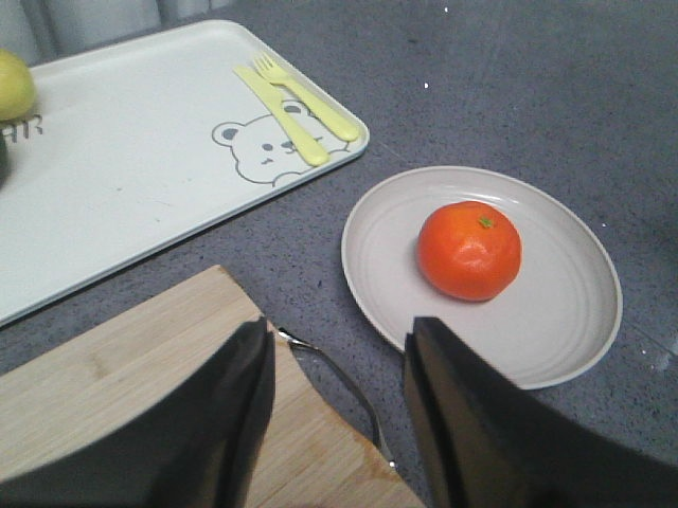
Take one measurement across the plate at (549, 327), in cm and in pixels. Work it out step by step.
Actual size ≈ 19.6 cm
Opposite edges: (345, 229), (621, 314)
Size in the image = √((621 − 345)² + (314 − 229)²) = 289 px
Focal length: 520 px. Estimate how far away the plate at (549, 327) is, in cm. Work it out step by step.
Depth = focal length × actual size ÷ size in the image = 520 × 19.6 ÷ 289 = 35.3 cm
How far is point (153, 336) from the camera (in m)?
0.321
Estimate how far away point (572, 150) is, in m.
0.512
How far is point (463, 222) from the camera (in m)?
0.355
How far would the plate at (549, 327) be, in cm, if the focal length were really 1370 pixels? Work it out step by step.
Depth = focal length × actual size ÷ size in the image = 1370 × 19.6 ÷ 289 = 92.9 cm
